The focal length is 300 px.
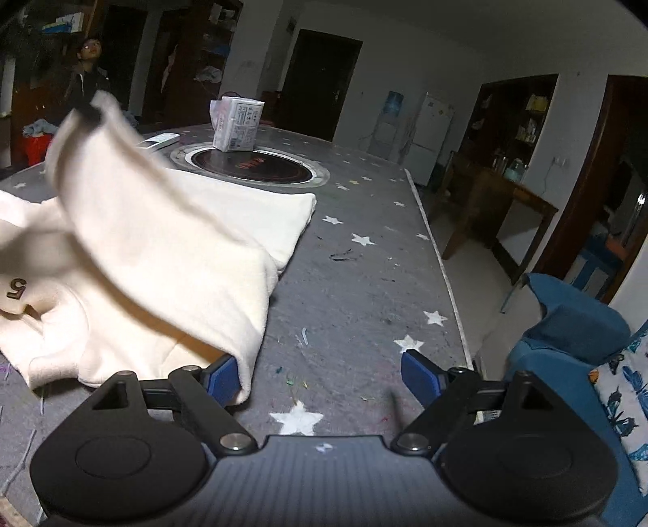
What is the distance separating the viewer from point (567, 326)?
2.662 ft

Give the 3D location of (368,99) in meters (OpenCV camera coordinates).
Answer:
(0.710, -2.873, 4.107)

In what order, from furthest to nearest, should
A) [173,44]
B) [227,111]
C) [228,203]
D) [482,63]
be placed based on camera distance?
[482,63]
[173,44]
[227,111]
[228,203]

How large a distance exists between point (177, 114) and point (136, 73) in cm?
120.8

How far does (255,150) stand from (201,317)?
0.611 metres

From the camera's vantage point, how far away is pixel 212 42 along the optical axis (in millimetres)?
2800

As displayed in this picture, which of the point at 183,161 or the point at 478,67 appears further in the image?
the point at 478,67

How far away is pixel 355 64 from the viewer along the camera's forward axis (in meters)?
3.832

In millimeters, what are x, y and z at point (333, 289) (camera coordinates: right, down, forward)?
(8, 7, 255)

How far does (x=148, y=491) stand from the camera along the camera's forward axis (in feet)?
0.115

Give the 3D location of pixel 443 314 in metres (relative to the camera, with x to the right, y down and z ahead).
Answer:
(0.115, 0.032, 0.270)

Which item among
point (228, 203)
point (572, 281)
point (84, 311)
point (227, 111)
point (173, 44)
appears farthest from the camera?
point (173, 44)

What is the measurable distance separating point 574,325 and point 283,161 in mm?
1104

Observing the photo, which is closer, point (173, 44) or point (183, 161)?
point (183, 161)

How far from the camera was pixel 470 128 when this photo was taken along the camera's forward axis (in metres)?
3.937

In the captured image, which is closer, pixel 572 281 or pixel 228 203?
pixel 228 203

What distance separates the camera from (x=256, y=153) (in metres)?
0.615

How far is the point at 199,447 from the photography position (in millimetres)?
51

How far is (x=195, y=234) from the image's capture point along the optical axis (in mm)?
174

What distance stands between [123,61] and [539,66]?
17.407 feet

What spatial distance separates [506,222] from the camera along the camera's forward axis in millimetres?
2552

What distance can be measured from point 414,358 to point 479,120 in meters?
4.932

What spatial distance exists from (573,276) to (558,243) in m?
0.596
